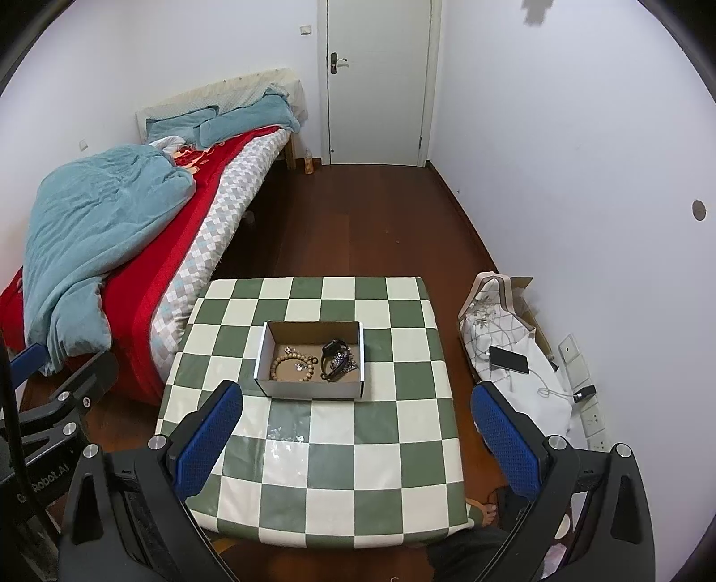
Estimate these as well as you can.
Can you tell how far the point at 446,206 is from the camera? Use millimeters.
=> roughly 1814 mm
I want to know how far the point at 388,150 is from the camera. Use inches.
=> roughly 84.7 in
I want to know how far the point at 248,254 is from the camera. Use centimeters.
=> roughly 142.0 cm
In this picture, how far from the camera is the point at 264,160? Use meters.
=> roughly 1.269 m
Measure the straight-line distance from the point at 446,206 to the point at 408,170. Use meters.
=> roughly 0.651 m
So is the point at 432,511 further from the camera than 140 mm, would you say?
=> yes
